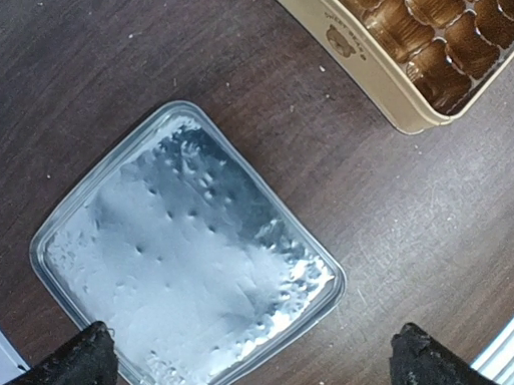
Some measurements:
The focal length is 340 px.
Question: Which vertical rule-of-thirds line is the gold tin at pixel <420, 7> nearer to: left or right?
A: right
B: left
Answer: A

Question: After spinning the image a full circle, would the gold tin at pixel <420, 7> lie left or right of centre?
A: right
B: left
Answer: A

